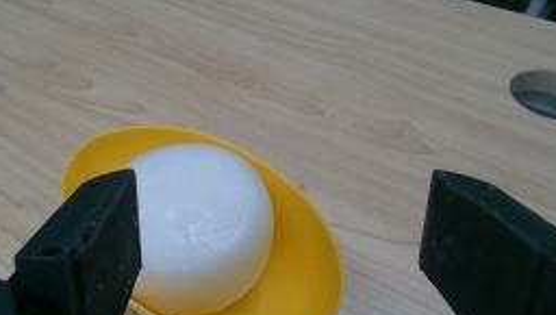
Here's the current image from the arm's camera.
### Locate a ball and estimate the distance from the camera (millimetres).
(x=203, y=224), 162 millimeters

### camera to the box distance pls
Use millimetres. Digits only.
no box in this image

